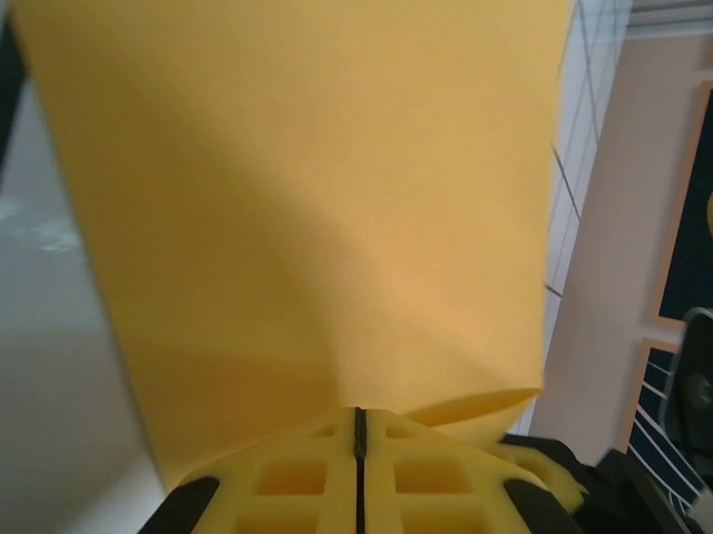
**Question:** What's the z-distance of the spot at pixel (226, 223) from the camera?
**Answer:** 85 mm

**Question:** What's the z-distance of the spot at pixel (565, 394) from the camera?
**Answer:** 586 mm

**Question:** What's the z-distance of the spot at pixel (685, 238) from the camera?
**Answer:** 556 mm

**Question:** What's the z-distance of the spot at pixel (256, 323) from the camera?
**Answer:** 94 mm

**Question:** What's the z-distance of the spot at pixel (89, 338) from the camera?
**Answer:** 73 mm

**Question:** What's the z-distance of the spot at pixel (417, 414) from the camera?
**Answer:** 126 mm

